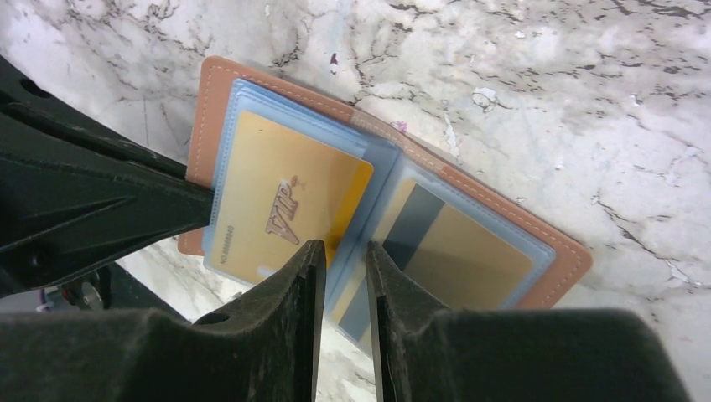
Q: In 3D, how far are the fingertips from the wallet at (317, 173)? Use a full sentence.
A: Measured at the fingertips, my distance to the wallet at (317, 173) is 3.3 cm.
Q: Along the gripper's pointing direction, would the gold credit card at (294, 182) lie beyond a 3 cm advance? True or false?
A: False.
Q: Where does the gold credit card at (294, 182) sit laterally compared with the fingertips? Use a full sentence.
A: Lining my fingers up with the gold credit card at (294, 182) takes a sideways move of 2.0 cm left.
